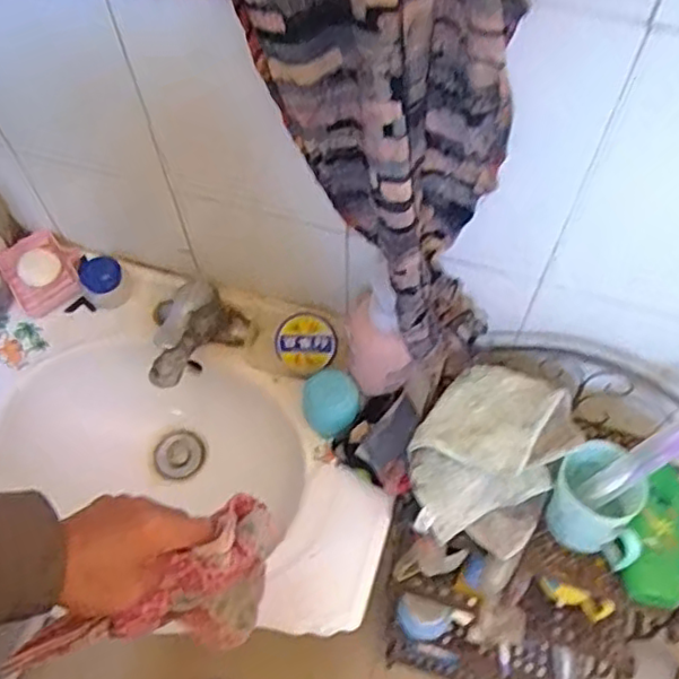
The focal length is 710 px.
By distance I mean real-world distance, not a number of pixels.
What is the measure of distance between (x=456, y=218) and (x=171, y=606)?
1.316 ft

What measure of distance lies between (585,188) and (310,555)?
45.6 cm

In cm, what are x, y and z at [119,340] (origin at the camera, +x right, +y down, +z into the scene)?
(-27.4, 0.1, 88.3)

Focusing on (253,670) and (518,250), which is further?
(253,670)

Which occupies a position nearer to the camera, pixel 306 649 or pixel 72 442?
pixel 72 442

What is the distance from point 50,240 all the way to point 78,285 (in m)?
0.085

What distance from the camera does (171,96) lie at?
69.1 centimetres

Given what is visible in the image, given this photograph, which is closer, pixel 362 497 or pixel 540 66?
pixel 540 66

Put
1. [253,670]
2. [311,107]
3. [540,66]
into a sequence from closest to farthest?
[540,66] < [311,107] < [253,670]

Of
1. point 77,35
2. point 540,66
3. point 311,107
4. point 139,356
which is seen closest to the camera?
point 540,66

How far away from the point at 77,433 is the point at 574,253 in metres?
0.618

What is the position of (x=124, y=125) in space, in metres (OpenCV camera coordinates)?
(-0.233, -0.232, 0.763)

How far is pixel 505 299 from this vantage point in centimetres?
74.2

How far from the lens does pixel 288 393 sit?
0.843 metres

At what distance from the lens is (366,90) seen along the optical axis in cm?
47.1

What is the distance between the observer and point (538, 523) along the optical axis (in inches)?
29.71

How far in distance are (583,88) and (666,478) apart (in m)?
0.468

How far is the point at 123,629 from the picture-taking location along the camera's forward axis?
55.2 centimetres

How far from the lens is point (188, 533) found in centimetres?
52.1

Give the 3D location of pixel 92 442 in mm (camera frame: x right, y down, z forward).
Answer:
(-308, 127, 889)

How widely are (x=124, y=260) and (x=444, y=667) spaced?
0.876 meters

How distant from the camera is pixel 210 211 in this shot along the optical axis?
2.735ft

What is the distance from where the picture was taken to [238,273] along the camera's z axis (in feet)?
2.936
